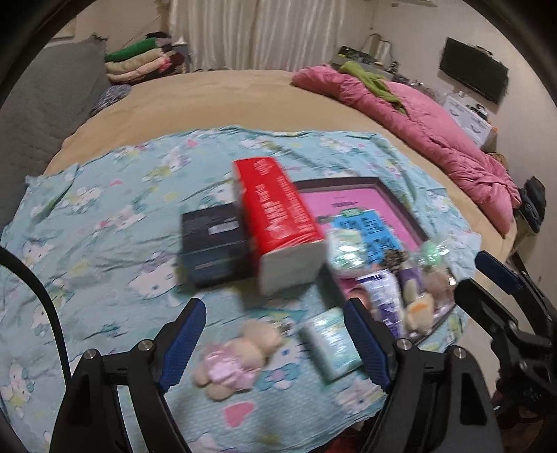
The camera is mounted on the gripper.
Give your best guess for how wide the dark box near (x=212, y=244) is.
roughly 3.1 in
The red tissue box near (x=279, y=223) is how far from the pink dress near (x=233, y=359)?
Estimated: 5.8 in.
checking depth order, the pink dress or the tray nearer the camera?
Should be the pink dress.
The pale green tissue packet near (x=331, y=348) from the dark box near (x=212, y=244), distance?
6.7 in or so.
